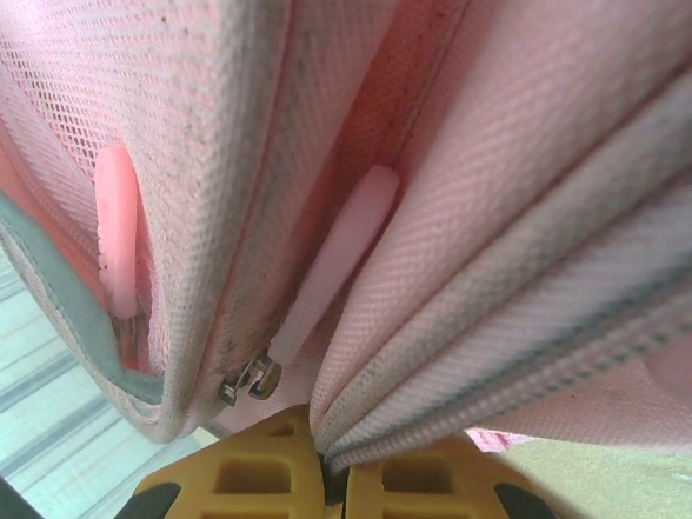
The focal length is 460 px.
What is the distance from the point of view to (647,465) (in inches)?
5.36

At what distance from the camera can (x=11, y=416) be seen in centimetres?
53.6

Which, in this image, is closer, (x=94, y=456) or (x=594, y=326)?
(x=594, y=326)

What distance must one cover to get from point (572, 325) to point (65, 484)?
2.286 feet

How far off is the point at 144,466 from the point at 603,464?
2.083ft

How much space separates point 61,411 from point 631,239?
2.229 feet

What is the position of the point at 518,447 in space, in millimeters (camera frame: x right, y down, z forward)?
(63, 69, 171)

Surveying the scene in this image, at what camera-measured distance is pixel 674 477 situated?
5.18 inches

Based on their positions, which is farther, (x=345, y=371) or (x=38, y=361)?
(x=38, y=361)

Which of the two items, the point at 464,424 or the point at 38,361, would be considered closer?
the point at 464,424

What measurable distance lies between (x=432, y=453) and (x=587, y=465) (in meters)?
0.111

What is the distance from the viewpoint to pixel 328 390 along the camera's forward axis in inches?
2.61

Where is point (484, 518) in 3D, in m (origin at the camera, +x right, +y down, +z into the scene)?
(0.017, 0.031, 0.056)

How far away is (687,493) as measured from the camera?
0.132 metres

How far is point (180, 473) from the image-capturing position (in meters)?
0.065

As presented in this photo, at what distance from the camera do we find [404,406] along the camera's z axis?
0.058 meters

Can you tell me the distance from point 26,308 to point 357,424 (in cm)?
62.7

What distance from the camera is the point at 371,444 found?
0.064 m

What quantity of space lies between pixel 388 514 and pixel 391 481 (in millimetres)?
13

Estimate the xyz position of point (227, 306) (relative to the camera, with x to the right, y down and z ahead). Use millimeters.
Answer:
(-17, 7, 65)

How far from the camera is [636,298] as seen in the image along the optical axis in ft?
0.133
